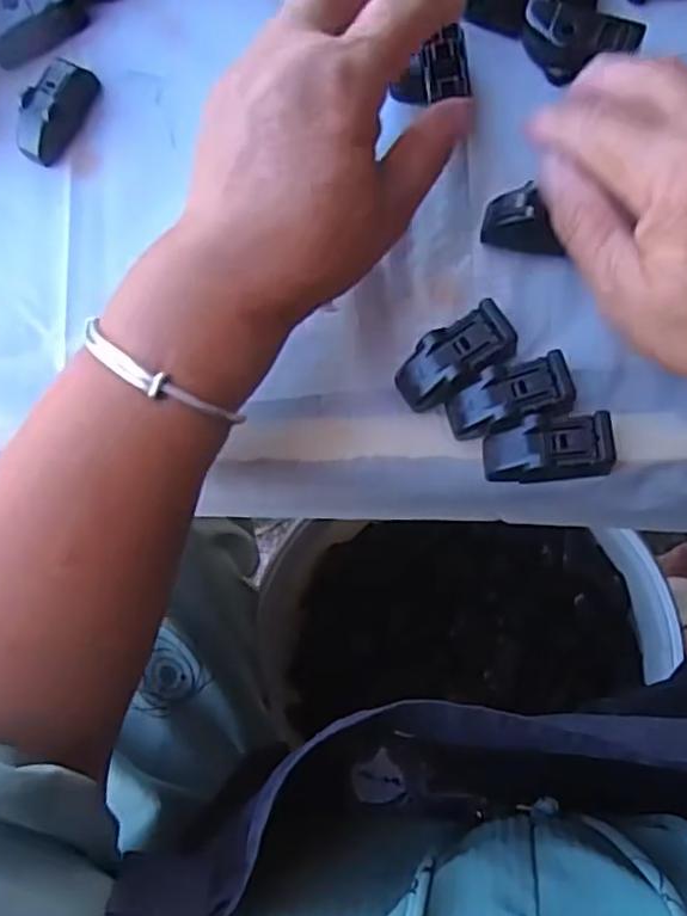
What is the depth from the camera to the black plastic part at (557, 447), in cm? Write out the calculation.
Opposite edges: (482, 455), (614, 443)
Actual span parallel to the image plane ~ 5.3 cm
Apparent span = sqrt((614 - 482)**2 + (455 - 443)**2) = 133 px
Focal length ~ 740 px
Depth = focal length * actual span / apparent span = 740 * 5.3 / 133 = 29.5 cm
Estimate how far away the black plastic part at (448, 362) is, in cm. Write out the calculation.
Opposite edges: (399, 392), (507, 319)
Actual span parallel to the image plane ~ 5.4 cm
Apparent span = sqrt((507 - 399)**2 + (392 - 319)**2) = 130 px
Depth = focal length * actual span / apparent span = 740 * 5.4 / 130 = 30.7 cm
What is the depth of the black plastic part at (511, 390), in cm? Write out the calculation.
Opposite edges: (447, 414), (572, 377)
Actual span parallel to the image plane ~ 5.2 cm
Apparent span = sqrt((572 - 447)**2 + (414 - 377)**2) = 130 px
Depth = focal length * actual span / apparent span = 740 * 5.2 / 130 = 29.6 cm
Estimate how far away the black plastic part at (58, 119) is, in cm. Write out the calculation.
Opposite edges: (78, 65), (26, 156)
Actual span parallel to the image plane ~ 4.7 cm
Apparent span = sqrt((78 - 26)**2 + (156 - 65)**2) = 105 px
Depth = focal length * actual span / apparent span = 740 * 4.7 / 105 = 33.1 cm
